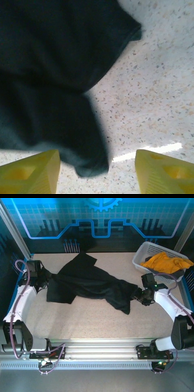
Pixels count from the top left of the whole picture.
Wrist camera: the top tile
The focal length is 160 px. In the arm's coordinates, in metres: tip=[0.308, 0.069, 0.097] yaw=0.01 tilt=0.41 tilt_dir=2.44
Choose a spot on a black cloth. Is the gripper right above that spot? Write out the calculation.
Black cloth: at (38, 60)
Spot straight below the gripper: (121, 116)
Gap right in the image ≈ -0.091 m
Gap up in the image ≈ 0.060 m
Image right, in the arm's axes = (cos(yaw), sin(yaw)) = (cos(0.01), sin(0.01)) = (1.000, 0.010)
Image up, in the arm's axes = (-sin(yaw), cos(yaw)) = (-0.010, 1.000)
Move = gap right × image right + gap up × image up = -0.091 × (1.000, 0.010) + 0.060 × (-0.010, 1.000) = (-0.092, 0.059) m
Goal = tip + move = (0.308, 0.069) + (-0.092, 0.059) = (0.216, 0.128) m
Distance to move = √((-0.092)² + 0.059²) = 0.109 m
Lined up (within 0.02 m)? 0.109 ≥ 0.02, so no
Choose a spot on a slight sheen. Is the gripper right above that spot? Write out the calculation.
Slight sheen: at (163, 148)
Spot straight below the gripper: (121, 116)
Gap right in the image ≈ 0.046 m
Gap up in the image ≈ -0.032 m
Image right, in the arm's axes = (cos(yaw), sin(yaw)) = (cos(0.01), sin(0.01)) = (1.000, 0.010)
Image up, in the arm's axes = (-sin(yaw), cos(yaw)) = (-0.010, 1.000)
Move = gap right × image right + gap up × image up = 0.046 × (1.000, 0.010) + (-0.032) × (-0.010, 1.000) = (0.046, -0.032) m
Goal = tip + move = (0.308, 0.069) + (0.046, -0.032) = (0.354, 0.037) m
Distance to move = √(0.046² + (-0.032)²) = 0.056 m
Lined up (within 0.02 m)? 0.056 ≥ 0.02, so no
